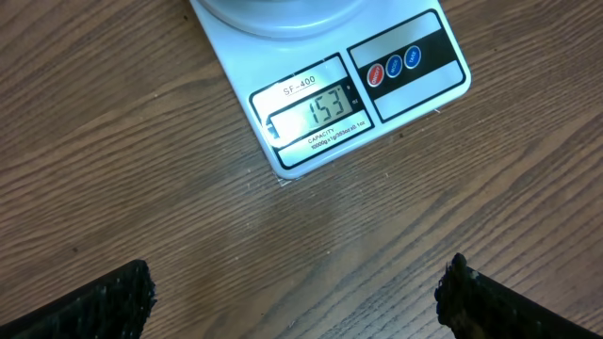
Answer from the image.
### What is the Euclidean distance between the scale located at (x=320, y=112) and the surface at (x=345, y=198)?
6.2 centimeters

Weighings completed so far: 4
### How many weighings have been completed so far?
4 weighings

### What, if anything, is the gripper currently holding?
The gripper is not holding anything.

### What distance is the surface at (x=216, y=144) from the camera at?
21.8 centimeters

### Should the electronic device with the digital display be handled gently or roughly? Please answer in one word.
Gently

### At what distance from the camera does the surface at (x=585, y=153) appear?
22.3 centimeters

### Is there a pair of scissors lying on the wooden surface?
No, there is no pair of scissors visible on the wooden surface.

